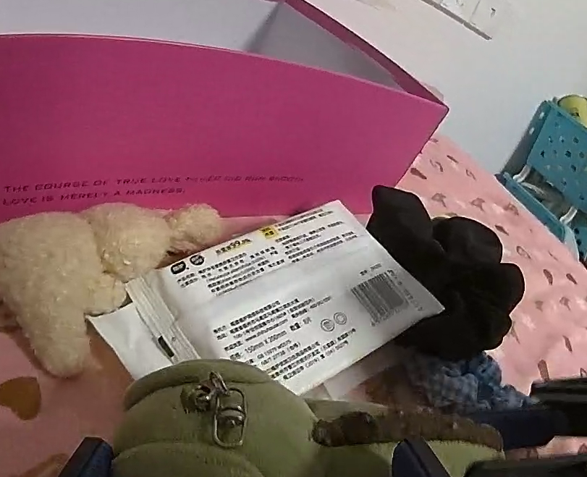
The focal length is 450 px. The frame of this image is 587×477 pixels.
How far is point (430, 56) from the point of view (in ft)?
2.079

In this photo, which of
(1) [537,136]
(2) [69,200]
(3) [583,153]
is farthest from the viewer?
(1) [537,136]

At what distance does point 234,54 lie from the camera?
189mm

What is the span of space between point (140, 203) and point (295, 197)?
0.105 m

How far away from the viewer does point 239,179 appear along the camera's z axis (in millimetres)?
252

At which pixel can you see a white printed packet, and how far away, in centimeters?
(282, 294), 19.1 centimeters

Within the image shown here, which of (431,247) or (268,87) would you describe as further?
(431,247)

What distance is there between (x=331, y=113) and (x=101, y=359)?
0.177 metres

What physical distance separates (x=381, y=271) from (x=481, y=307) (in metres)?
0.063

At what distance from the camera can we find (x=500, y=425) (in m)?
0.163

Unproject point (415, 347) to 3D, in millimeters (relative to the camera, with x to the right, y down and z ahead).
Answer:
(61, 52, 212)

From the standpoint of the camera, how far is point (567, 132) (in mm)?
859

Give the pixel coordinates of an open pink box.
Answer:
(181,134)

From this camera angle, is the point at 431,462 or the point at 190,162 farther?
the point at 190,162

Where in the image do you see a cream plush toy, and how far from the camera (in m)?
(65,279), 0.151 m

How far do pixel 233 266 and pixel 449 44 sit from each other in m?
0.613

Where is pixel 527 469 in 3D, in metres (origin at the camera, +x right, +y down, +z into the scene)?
(0.080, 0.072, 0.119)

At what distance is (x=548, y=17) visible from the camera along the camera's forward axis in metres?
0.686

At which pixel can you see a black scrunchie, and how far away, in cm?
(449, 272), 23.5 cm

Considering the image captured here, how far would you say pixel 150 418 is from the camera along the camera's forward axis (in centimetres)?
10.0

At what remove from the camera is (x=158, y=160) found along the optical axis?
0.699ft
